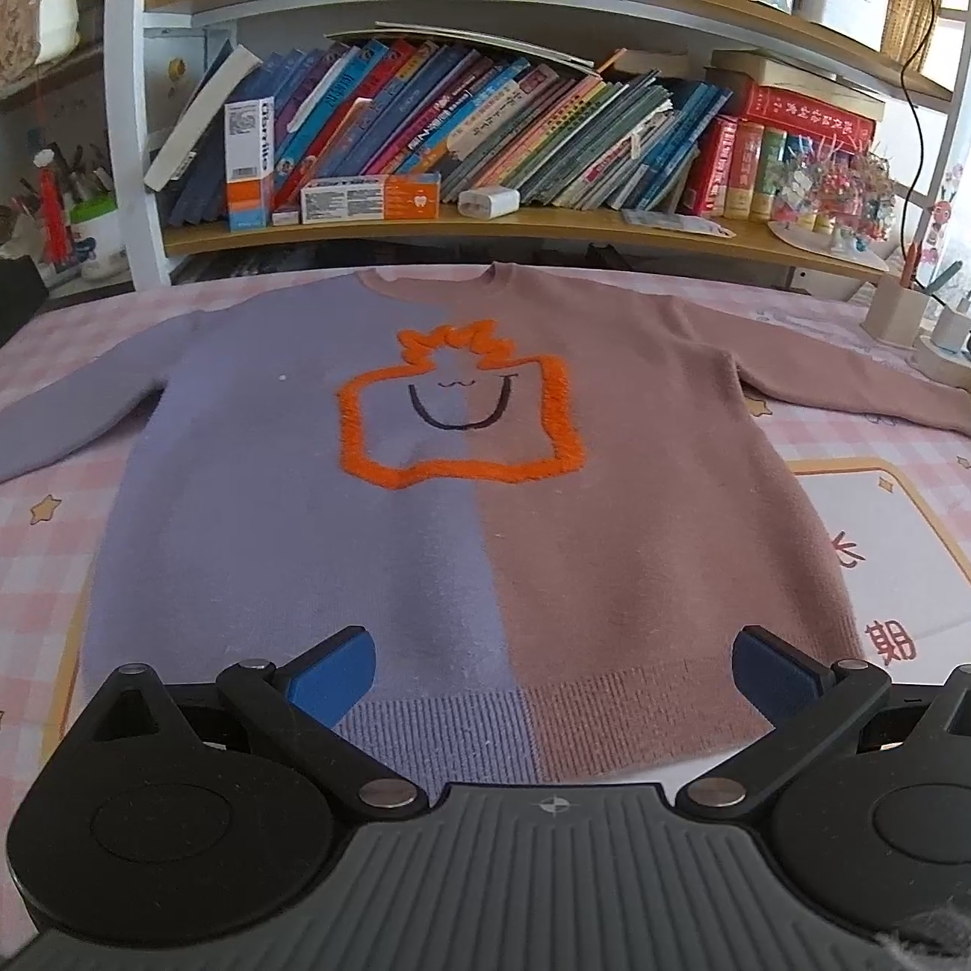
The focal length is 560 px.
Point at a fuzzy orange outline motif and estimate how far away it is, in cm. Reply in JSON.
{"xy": [476, 338], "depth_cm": 38.9}
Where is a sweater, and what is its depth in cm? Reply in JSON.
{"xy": [517, 473], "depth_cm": 28.6}
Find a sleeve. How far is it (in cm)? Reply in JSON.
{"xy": [795, 369], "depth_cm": 41.9}
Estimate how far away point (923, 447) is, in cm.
37.6
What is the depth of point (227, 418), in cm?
29.3
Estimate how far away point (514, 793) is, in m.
0.056
